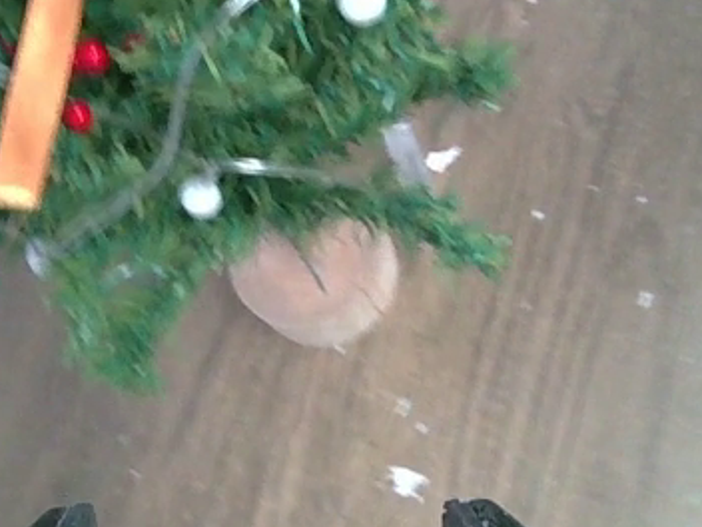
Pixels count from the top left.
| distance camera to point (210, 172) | 29.4cm |
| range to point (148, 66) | 21.0cm |
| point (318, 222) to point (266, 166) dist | 5.3cm |
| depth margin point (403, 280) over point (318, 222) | 16.0cm |
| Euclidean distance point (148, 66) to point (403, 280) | 30.7cm |
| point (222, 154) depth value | 28.3cm |
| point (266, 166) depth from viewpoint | 29.0cm |
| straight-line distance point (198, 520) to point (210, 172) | 26.8cm |
